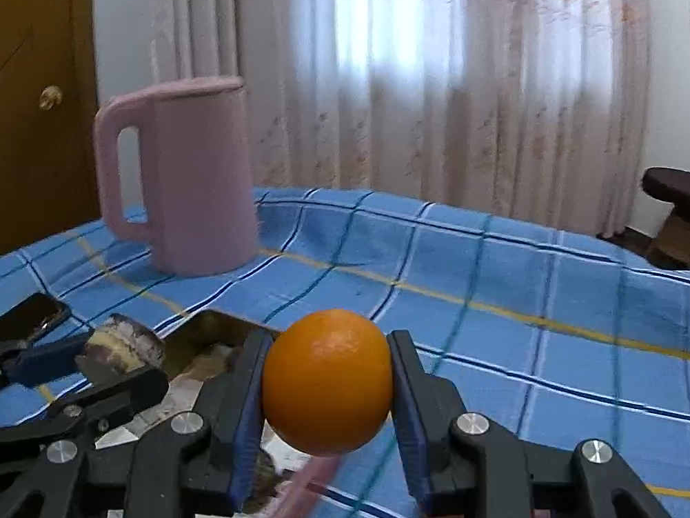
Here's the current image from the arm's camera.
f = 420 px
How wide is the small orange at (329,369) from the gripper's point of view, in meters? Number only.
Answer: 0.032
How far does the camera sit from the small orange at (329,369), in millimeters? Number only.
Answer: 94
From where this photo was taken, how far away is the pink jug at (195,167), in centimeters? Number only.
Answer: 43.4
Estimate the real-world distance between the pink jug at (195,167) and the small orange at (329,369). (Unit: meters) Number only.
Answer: 0.381
